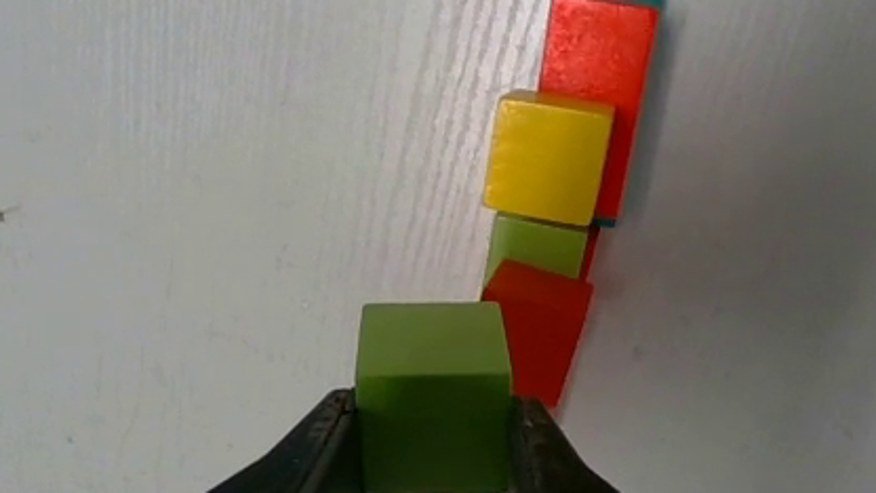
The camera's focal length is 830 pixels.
How much jaw opening does the yellow cube at x=552, y=137 require in mm? A rough figure will do.
That'd be about 24 mm.
Kindly provide the distance between the red cube at x=542, y=302 and the red bar at x=599, y=38. Answer in mm. A rough figure will do.
Approximately 62 mm.
Given the lime-green cube at x=434, y=373 and the red cube at x=542, y=302, return the one closer to the camera.
The nearer one is the lime-green cube.
How far does the camera sit from the red bar at x=599, y=38 in mm? A rough figure will do.
Its depth is about 191 mm.
